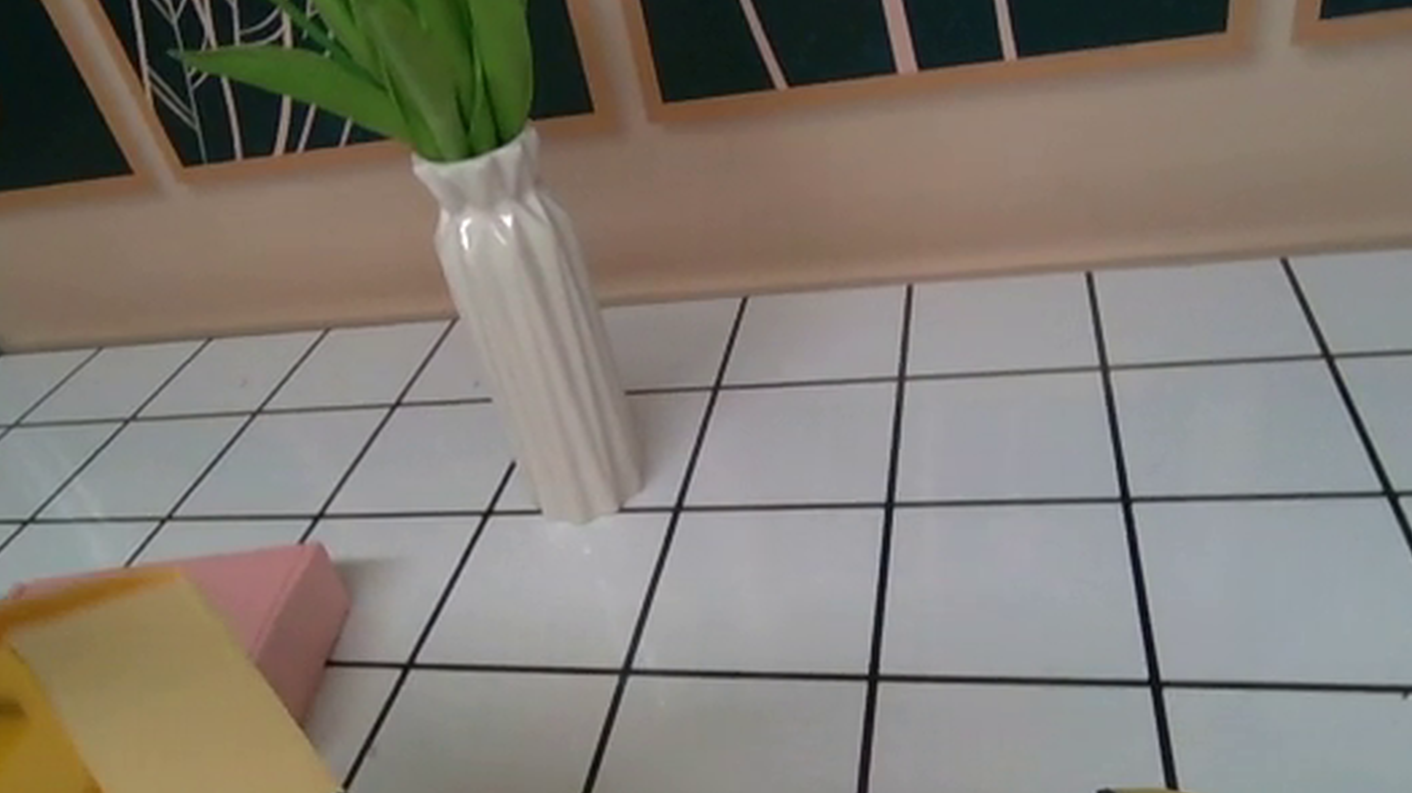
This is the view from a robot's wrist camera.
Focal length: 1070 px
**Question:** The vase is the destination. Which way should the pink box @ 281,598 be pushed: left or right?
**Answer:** right

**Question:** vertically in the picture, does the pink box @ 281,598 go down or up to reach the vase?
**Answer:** up

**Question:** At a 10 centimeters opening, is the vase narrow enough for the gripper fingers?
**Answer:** Yep.

